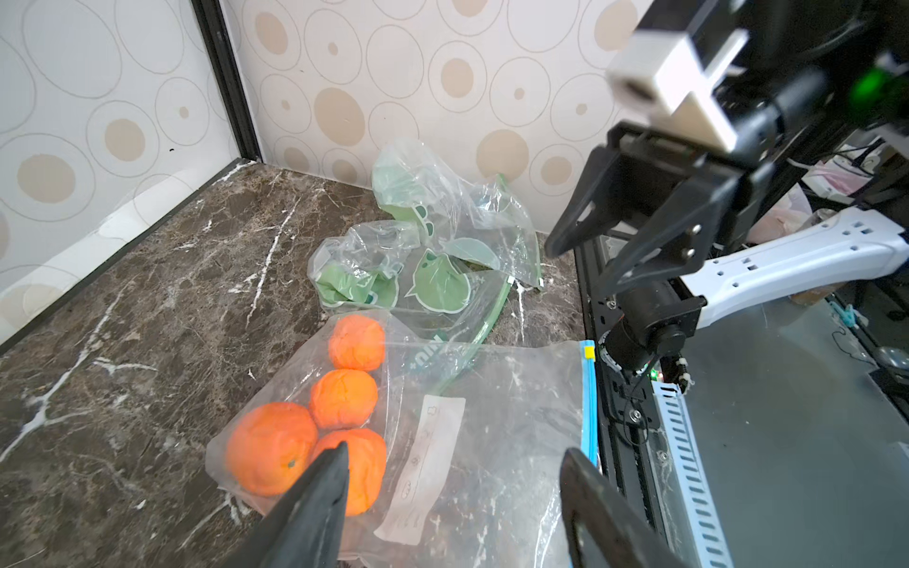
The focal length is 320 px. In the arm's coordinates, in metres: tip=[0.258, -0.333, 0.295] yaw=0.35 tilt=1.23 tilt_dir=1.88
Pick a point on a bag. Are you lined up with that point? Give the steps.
Bag: pixel (494, 483)
Spot straight below the gripper: (414, 557)
Offset right in the picture ≈ 0.083 m
Offset up in the picture ≈ 0.061 m
Picture right, in the arm's axes = (cos(yaw), sin(yaw)) = (cos(0.35), sin(0.35)) = (0.939, 0.343)
Picture up, in the arm's axes = (-sin(yaw), cos(yaw)) = (-0.343, 0.939)
Move = offset right × picture right + offset up × picture up = 0.083 × (0.939, 0.343) + 0.061 × (-0.343, 0.939) = (0.057, 0.086) m
Goal = tip + move = (0.258, -0.333) + (0.057, 0.086) = (0.315, -0.247) m
Length of the move = √(0.057² + 0.086²) = 0.103 m
Lined up (within 0.02 m)? 0.103 ≥ 0.02, so no
